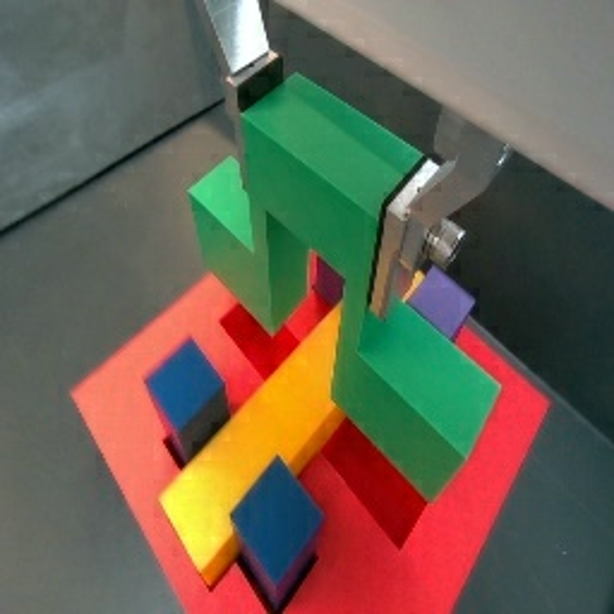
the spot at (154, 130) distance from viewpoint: 449mm
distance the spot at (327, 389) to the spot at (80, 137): 364mm
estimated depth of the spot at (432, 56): 70mm
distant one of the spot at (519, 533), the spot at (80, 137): the spot at (80, 137)
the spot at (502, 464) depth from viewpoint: 234mm
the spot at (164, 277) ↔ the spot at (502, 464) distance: 303mm
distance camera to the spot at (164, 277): 360mm
